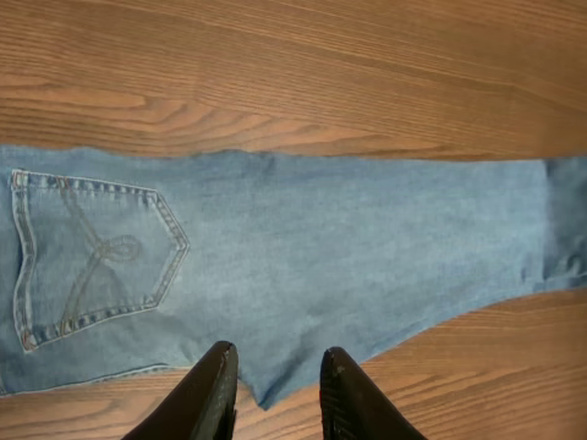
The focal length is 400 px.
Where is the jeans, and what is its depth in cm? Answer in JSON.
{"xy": [86, 260], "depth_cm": 35.8}
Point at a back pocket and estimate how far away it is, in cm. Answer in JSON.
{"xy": [104, 242], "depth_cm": 36.4}
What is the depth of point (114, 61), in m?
0.379
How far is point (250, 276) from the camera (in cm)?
40.8
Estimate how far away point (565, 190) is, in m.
0.559
